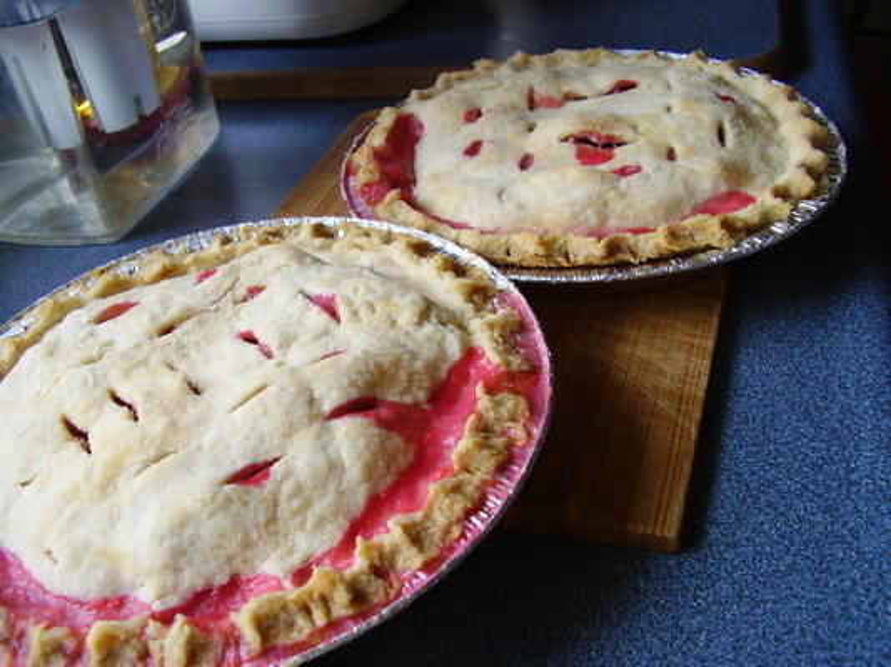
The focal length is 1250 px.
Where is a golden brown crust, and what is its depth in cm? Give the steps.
Pixel: (616, 242)
Edges: (359, 185), (826, 162)
Size in pixels = √((826 − 359)² + (185 − 162)²) = 468 px
Actual size ≈ 21.7 cm
Depth = focal length × actual size ÷ size in pixels = 1250 × 21.7 ÷ 468 = 58.0 cm
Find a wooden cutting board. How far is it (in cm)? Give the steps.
Pixel: (601, 394)
Edges: (351, 124), (684, 501)
Size in pixels = √((684 − 351)² + (501 − 124)²) = 503 px
Actual size ≈ 21.5 cm
Depth = focal length × actual size ÷ size in pixels = 1250 × 21.5 ÷ 503 = 53.4 cm
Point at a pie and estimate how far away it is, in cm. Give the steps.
Pixel: (588, 159)
Edges: (347, 165), (818, 149)
Size in pixels = √((818 − 347)² + (165 − 149)²) = 471 px
Actual size ≈ 23.7 cm
Depth = focal length × actual size ÷ size in pixels = 1250 × 23.7 ÷ 471 = 62.9 cm
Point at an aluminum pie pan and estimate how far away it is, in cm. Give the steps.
Pixel: (691, 259)
Edges: (356, 214), (841, 184)
Size in pixels = √((841 − 356)² + (214 − 184)²) = 486 px
Actual size ≈ 22.1 cm
Depth = focal length × actual size ÷ size in pixels = 1250 × 22.1 ÷ 486 = 56.8 cm
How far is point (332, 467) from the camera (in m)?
0.47
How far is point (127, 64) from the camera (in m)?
0.66
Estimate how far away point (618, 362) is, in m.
0.56
